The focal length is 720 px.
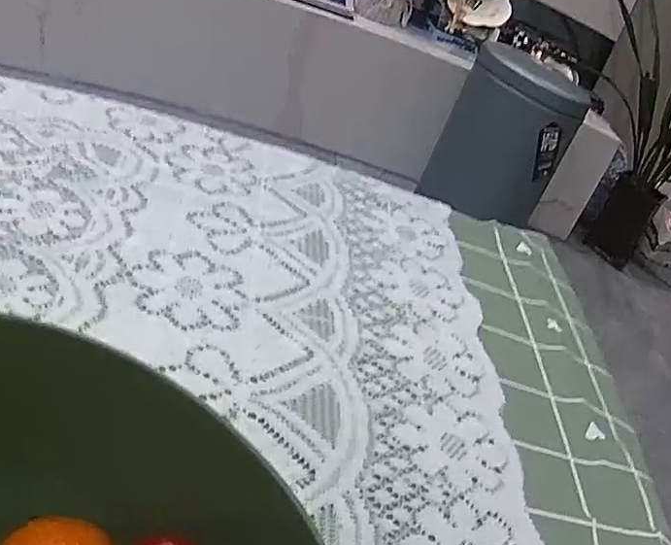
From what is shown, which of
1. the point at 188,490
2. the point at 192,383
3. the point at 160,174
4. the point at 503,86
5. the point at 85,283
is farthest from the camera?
the point at 503,86

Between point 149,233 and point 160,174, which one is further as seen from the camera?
point 160,174

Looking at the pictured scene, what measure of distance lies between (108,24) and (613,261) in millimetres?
1354

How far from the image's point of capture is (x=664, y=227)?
1806 mm

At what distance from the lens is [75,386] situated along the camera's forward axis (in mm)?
195

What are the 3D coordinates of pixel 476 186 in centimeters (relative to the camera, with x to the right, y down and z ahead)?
(28.9, -18.1, 146.8)

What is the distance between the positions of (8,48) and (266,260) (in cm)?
132.5

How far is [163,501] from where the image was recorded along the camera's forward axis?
0.641 ft

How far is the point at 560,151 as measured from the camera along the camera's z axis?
1425mm

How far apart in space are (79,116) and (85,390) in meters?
0.349

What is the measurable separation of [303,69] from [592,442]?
4.179 ft

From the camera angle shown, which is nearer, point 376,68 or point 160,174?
point 160,174

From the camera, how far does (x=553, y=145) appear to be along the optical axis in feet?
4.582

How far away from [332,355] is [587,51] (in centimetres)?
170.4

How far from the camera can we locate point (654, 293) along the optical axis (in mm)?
1821

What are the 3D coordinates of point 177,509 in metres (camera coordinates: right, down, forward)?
(-0.044, 0.066, 0.194)

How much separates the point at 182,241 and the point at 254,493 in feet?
0.795

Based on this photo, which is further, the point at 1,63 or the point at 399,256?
the point at 1,63

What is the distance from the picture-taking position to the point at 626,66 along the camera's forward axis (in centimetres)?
177.2

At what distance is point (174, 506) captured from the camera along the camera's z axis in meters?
0.194

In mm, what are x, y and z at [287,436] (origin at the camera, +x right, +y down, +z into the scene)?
(-20, 71, 310)

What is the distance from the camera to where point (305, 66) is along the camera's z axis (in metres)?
1.534

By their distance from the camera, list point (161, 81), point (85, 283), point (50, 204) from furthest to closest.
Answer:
point (161, 81) → point (50, 204) → point (85, 283)
